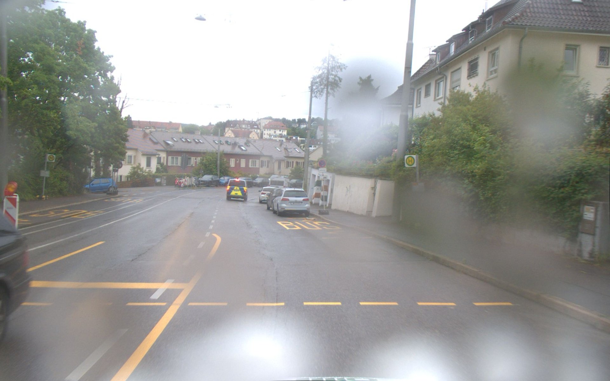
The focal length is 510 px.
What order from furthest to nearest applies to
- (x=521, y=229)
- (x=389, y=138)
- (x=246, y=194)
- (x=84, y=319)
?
1. (x=246, y=194)
2. (x=389, y=138)
3. (x=521, y=229)
4. (x=84, y=319)

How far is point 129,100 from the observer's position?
186 feet

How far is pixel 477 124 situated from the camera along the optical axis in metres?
16.6

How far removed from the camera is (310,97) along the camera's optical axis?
1808 inches

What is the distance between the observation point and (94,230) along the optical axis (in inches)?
659

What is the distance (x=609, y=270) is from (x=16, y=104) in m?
27.3

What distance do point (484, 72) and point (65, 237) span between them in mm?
22293

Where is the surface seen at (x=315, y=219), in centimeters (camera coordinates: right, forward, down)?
(25, 2487, 147)

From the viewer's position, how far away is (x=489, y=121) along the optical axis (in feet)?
57.0

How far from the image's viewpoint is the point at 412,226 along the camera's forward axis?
728 inches

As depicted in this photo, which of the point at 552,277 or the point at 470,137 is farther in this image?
the point at 470,137

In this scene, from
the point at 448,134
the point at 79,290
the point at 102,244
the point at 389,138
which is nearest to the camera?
the point at 79,290

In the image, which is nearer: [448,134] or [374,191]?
[448,134]

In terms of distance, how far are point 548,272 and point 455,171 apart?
281 inches

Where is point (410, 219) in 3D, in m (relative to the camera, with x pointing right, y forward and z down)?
(4.01, 20.58, 1.22)

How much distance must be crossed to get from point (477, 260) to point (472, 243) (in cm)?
310

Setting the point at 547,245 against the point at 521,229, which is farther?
the point at 521,229

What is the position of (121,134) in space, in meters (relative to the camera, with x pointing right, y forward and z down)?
(-14.05, 38.32, -3.77)

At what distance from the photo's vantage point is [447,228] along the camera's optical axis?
16993 millimetres

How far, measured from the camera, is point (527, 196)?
12125 millimetres

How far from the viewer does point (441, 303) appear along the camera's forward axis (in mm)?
7058

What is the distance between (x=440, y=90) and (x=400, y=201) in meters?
18.3

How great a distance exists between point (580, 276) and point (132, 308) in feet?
23.2
